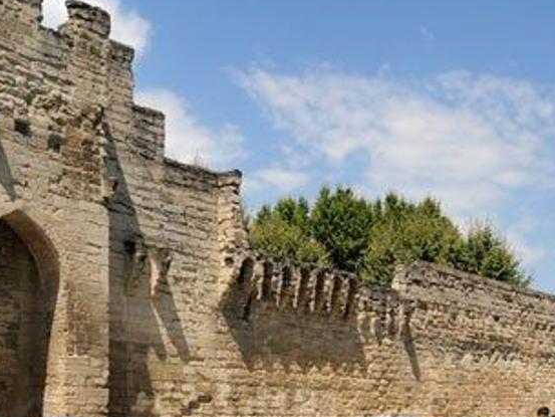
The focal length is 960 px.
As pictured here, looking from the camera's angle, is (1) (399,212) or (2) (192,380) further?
(1) (399,212)

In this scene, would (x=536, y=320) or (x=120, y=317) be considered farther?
(x=536, y=320)

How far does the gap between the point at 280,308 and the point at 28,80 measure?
9.02m

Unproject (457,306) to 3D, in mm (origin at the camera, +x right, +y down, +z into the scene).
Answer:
(5934, 3246, 31455)

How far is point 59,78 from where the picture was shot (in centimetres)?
2012

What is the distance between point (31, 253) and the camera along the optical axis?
776 inches

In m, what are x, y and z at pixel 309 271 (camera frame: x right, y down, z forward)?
(0.87, 1.70, 25.79)

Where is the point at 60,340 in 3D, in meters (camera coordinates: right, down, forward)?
(-4.32, 2.63, 19.21)

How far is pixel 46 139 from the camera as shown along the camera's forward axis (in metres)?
19.6

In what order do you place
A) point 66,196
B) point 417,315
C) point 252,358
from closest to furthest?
1. point 66,196
2. point 252,358
3. point 417,315

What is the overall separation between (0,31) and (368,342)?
45.3 feet

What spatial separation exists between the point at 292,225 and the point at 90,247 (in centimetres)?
3670

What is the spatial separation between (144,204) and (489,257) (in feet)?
121

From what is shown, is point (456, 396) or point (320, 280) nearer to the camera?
point (320, 280)

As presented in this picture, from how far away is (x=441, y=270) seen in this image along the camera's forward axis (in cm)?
3142

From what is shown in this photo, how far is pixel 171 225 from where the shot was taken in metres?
22.7

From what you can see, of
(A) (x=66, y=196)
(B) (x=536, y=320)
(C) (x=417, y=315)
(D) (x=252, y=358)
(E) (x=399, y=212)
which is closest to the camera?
(A) (x=66, y=196)

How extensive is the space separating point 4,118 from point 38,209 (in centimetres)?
185

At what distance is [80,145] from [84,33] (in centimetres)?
249

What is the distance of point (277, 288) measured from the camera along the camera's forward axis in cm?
2458

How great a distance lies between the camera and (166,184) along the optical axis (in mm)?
22773

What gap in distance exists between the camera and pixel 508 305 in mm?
33966

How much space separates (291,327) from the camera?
25.2 m
